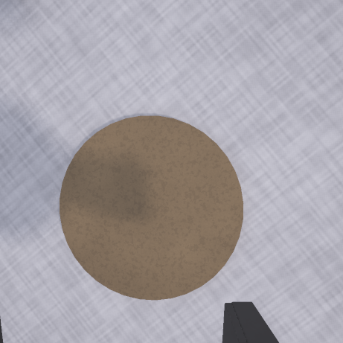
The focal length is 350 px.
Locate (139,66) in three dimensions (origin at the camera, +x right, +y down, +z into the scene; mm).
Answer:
(-18, -58, 192)

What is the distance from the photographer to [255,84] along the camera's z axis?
18.8cm

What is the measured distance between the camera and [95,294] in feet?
0.657

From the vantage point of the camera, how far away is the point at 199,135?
0.615 ft

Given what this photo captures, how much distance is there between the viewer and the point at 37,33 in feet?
0.641

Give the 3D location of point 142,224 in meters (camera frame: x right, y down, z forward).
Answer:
(-0.016, 0.029, 0.192)

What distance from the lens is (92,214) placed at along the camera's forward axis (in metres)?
0.194

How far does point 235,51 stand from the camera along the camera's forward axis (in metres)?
0.188

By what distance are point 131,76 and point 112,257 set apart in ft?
0.333

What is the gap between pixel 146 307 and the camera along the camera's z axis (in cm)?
19.8

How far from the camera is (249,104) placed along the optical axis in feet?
0.620

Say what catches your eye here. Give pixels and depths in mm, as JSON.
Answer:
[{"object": "coaster", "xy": [151, 207], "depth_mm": 191}]
